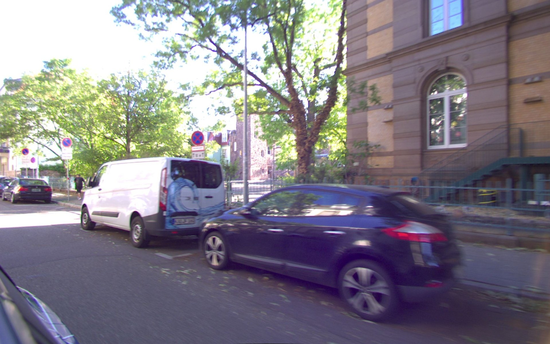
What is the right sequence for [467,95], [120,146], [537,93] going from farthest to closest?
[120,146], [467,95], [537,93]

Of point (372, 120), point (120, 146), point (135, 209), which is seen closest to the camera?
point (135, 209)

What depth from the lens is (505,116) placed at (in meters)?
9.88

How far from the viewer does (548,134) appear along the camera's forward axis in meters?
9.25

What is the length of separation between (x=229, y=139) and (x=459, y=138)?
50451mm

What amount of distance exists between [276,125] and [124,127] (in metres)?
11.8

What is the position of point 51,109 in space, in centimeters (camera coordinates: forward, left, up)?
(2185, 1673, 457)

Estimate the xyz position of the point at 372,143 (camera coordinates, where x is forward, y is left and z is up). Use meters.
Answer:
(13.88, -4.94, 1.30)

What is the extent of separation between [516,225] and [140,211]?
25.7 feet

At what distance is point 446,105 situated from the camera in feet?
38.3

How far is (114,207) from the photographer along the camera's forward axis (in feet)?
22.9

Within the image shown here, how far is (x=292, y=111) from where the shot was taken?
11083 mm

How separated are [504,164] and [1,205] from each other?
22.5 metres

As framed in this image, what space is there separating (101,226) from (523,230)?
11039 mm

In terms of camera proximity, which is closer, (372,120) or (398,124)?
(398,124)

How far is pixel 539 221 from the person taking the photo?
6.16 metres

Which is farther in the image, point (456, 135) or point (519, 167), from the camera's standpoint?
point (456, 135)

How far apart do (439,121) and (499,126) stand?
7.36 feet

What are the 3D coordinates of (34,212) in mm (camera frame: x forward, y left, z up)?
(12668, 10467, -1781)

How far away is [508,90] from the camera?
9.91 metres

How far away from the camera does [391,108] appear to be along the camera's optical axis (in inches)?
519

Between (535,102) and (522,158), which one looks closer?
(522,158)

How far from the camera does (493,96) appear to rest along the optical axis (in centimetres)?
1013
